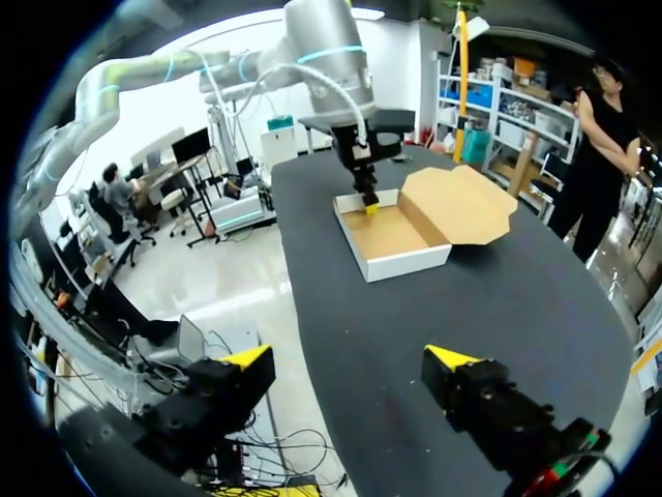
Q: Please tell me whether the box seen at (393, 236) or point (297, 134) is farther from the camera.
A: point (297, 134)
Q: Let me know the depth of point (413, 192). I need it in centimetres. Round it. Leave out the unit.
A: 42
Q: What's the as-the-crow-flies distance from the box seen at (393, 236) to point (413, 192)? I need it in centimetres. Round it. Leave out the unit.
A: 12
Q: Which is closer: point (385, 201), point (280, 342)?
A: point (385, 201)
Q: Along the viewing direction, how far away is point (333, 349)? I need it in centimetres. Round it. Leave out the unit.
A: 25
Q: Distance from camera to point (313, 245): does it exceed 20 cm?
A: Yes.
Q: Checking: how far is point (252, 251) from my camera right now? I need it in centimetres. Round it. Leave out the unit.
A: 156
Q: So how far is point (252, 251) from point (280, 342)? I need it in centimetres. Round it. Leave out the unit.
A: 83
